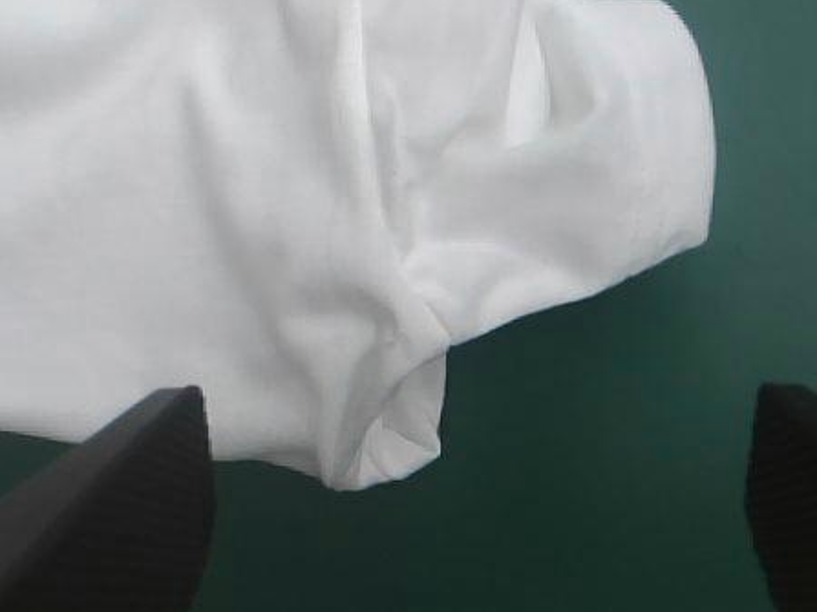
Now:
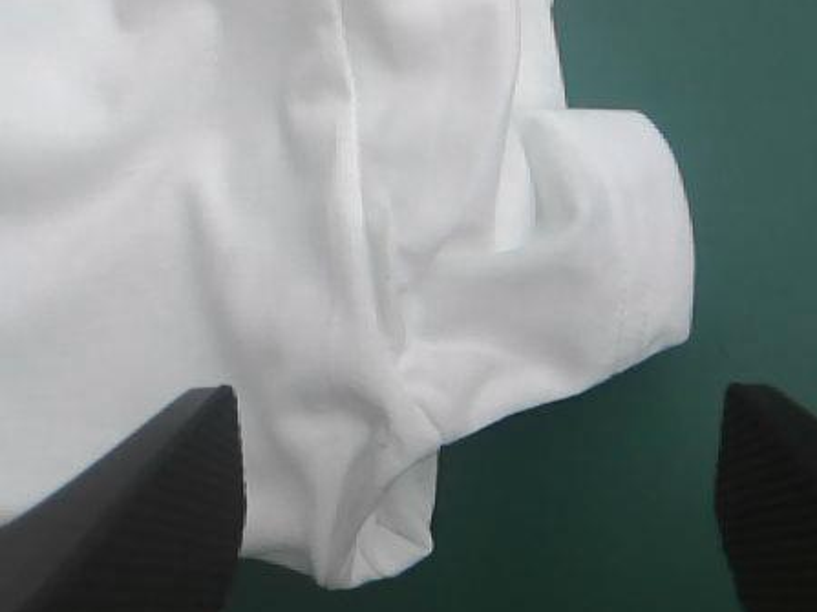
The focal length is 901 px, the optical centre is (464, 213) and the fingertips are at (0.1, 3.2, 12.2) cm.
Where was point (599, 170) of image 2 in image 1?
[617, 60]
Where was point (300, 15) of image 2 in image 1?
out of view
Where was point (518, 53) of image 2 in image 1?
out of view
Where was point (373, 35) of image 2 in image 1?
out of view
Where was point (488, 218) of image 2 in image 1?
[500, 110]
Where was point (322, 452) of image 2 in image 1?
[328, 352]
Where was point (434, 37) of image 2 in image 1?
out of view
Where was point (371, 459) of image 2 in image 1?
[378, 360]
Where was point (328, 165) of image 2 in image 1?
[330, 55]
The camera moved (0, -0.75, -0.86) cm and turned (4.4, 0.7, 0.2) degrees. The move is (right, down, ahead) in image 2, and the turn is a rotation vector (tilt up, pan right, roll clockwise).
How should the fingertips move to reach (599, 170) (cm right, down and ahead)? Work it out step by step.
Match in image 1: (617, 60)
Lens distortion: small
Without the rotation = (617, 60) rotated by (-4.4, -0.7, -0.2) degrees = (604, 130)
Parallax in y = 130 - 170 = -40 px
Pixels from centre = 130 - 213 = -83 px
Depth = (focal length * move down - pixels from centre * move ahead) / parallax = (901 * (-0.75) - (-83) * (-0.86)) / (-40) = (-675.75 - 71.38) / (-40) = -747.13 / (-40) = 18.7 cm
Right of the camera = (x - centre x) * depth / focal length = (599 - 464) * 18.7 / 901 = 2.8 cm
Down from the camera = (y - centre y) * depth / focal length = (170 - 213) * 18.7 / 901 = -0.9 cm
From the fingertips = (right, down, depth) - fingertips = (2.8, -0.9, 18.7) - (0.1, 3.2, 12.2) = (2.7, -4.1, 6.5) cm
Between the fingers? no
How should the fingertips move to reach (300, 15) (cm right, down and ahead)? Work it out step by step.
Match in image 1: out of view, so can't triangulate
Depth ≈ 19.4 cm
Right of the camera = (x - centre x) * depth / focal length = (300 - 464) * 19.4 / 901 = -3.5 cm
Down from the camera = (y - centre y) * depth / focal length = (15 - 213) * 19.4 / 901 = -4.3 cm
From the fingertips = (right, down, depth) - fingertips = (-3.5, -4.3, 19.4) - (0.1, 3.2, 12.2) = (-3.6, -7.5, 7.2) cm
Between the fingers? no
